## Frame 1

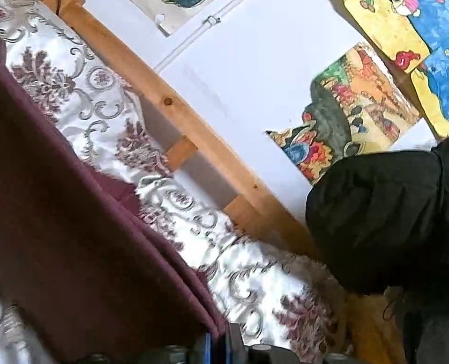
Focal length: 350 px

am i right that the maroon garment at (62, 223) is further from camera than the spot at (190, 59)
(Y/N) N
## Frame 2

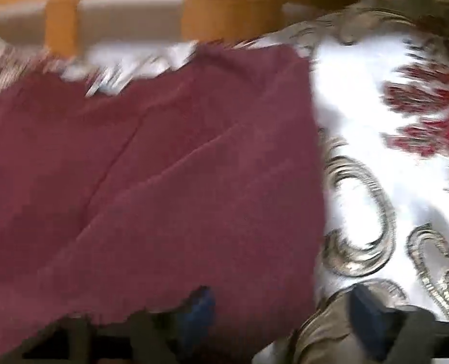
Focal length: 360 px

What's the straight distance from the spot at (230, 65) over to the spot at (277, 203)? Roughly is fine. 16 cm
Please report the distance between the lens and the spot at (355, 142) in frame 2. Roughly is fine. 21 cm
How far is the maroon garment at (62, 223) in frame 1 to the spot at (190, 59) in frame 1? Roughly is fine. 77 cm
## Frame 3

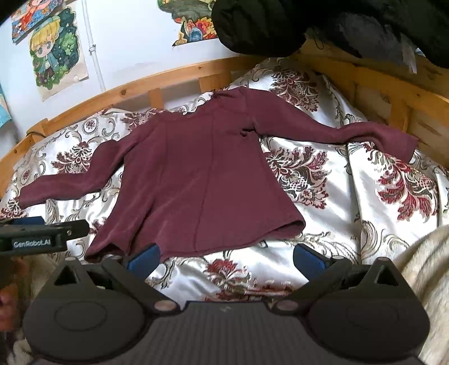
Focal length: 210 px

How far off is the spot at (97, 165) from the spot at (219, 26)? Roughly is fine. 49 cm
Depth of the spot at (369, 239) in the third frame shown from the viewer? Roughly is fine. 21 cm
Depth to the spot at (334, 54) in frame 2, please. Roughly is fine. 28 cm
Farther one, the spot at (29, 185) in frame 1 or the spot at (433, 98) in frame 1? the spot at (433, 98) in frame 1
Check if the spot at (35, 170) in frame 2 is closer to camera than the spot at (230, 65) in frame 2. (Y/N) Y
